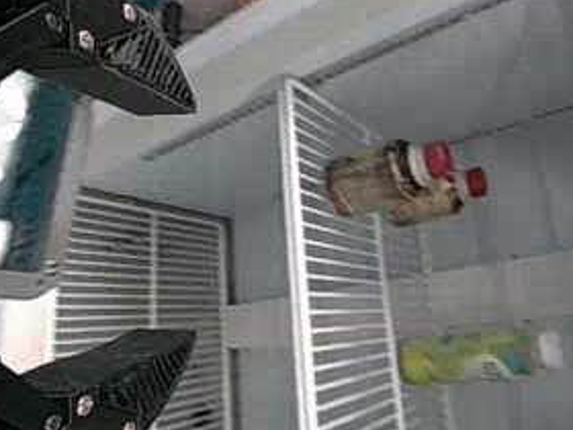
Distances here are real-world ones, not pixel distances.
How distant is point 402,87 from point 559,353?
337 millimetres

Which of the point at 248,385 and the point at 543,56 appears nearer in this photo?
the point at 543,56

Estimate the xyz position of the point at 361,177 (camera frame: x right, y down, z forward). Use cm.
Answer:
(7.5, -3.8, 43.7)

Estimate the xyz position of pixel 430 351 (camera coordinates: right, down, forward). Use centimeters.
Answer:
(16.7, 15.8, 49.4)

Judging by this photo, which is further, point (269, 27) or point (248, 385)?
point (248, 385)

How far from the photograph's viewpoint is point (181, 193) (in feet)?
2.676

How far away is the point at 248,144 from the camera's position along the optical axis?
2.074 feet

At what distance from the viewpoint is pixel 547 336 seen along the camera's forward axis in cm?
42.7

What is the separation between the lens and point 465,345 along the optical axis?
1.536ft

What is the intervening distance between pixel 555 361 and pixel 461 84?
323mm

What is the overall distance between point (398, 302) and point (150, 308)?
436mm

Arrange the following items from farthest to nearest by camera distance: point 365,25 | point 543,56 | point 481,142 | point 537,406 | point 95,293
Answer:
1. point 95,293
2. point 481,142
3. point 537,406
4. point 543,56
5. point 365,25

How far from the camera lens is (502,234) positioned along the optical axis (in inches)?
24.48

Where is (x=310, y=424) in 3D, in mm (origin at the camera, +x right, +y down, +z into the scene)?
(20, 177, 372)

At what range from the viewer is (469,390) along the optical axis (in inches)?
24.03

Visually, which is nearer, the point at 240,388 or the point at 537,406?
the point at 537,406

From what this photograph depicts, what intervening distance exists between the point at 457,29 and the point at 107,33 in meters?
0.364

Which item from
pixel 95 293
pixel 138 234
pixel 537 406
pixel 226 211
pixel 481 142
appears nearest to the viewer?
pixel 537 406

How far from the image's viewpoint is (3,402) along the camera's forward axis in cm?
9.8

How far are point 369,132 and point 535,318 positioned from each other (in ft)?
1.117

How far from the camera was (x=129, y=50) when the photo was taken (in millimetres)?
151

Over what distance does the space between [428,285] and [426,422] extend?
0.196 meters

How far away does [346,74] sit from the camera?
47.5cm
